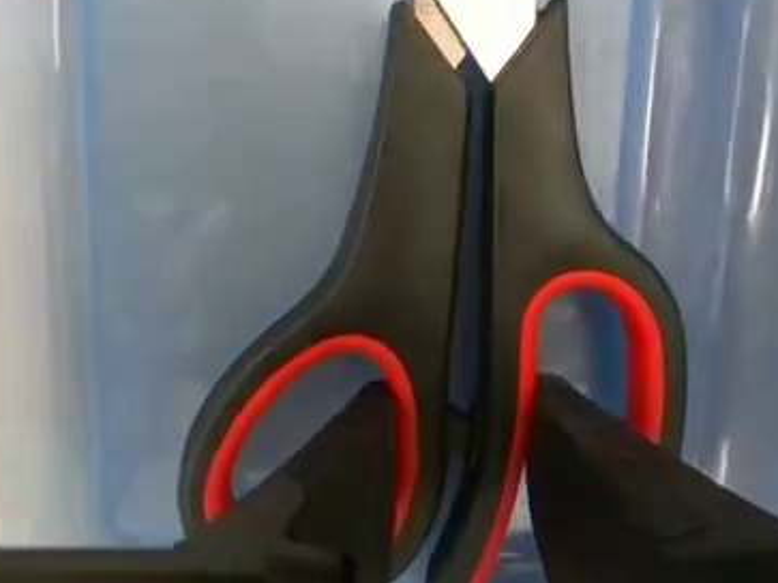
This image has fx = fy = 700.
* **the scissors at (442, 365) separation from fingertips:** 1.2 centimetres
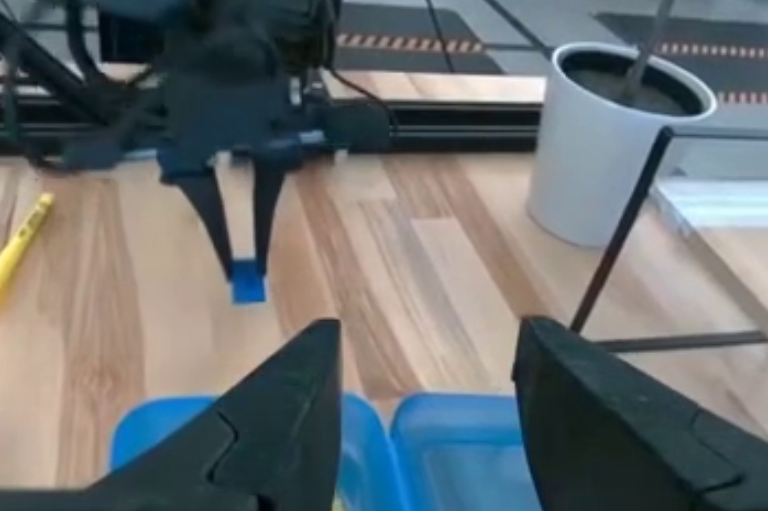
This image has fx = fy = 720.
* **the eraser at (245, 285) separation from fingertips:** 35.6 centimetres
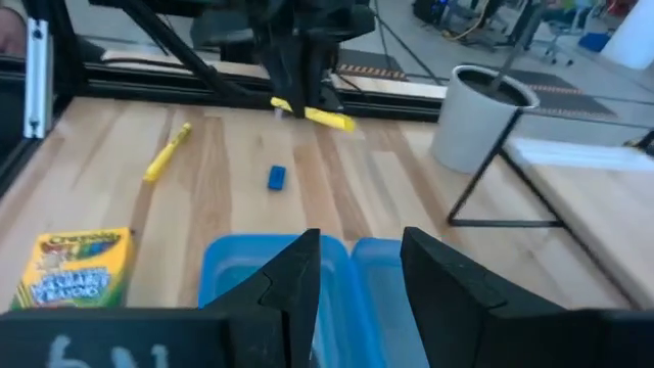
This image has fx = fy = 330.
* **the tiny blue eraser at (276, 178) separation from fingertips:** 35.0 centimetres
